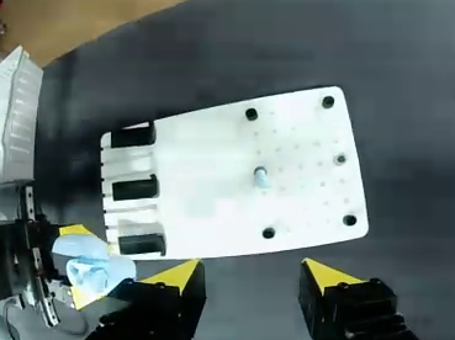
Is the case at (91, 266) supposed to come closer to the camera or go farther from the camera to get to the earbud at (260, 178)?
farther
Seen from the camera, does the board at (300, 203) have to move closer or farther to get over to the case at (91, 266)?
closer
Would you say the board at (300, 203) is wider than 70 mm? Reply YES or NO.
YES
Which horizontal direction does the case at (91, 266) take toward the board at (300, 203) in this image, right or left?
right
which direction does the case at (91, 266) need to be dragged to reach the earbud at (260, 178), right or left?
right
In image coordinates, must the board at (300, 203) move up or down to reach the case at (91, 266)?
down
